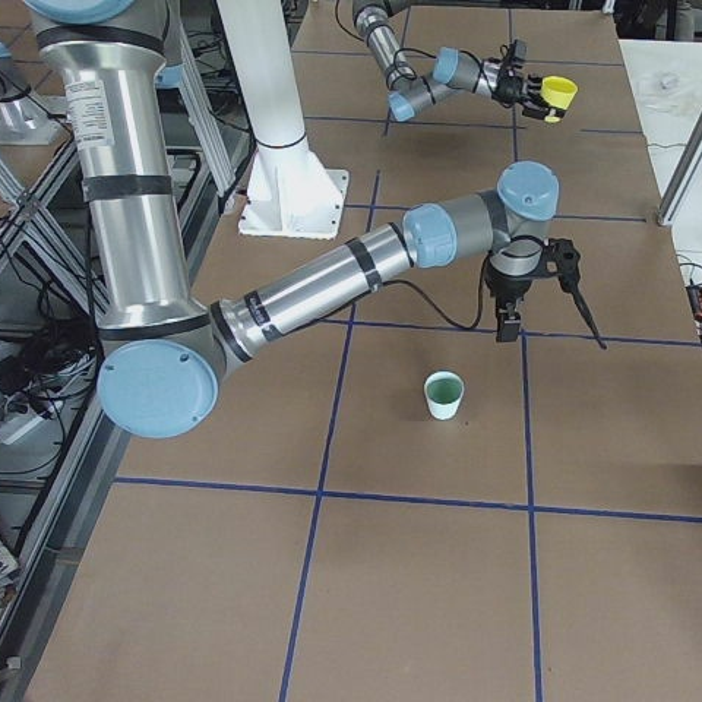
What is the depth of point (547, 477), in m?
1.04
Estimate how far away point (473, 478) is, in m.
1.04
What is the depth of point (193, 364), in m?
0.58
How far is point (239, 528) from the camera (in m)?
0.98
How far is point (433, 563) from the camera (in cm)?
95.3
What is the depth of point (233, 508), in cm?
100.7
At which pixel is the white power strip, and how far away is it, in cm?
(6, 432), 186.7 cm
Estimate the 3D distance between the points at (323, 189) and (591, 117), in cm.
90.9
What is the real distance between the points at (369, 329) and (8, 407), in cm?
154.4
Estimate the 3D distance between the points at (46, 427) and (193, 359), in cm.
169.5
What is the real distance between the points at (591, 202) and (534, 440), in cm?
76.0
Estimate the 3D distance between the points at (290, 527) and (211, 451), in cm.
23.0
